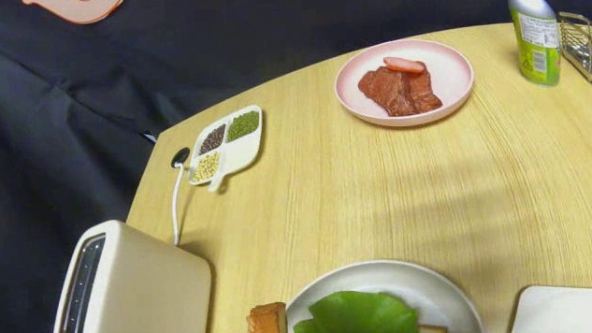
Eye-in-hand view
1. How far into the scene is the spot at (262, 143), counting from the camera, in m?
0.508 m, roughly.
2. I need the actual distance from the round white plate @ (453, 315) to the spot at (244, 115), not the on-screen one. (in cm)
Best guess: 49.5 cm.
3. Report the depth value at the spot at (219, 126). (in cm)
59.0 cm.
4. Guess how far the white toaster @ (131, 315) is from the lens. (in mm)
Maybe 231 mm.
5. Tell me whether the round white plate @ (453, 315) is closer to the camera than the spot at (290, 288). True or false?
true
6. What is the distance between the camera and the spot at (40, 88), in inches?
Roughly 27.1 in from the viewpoint.
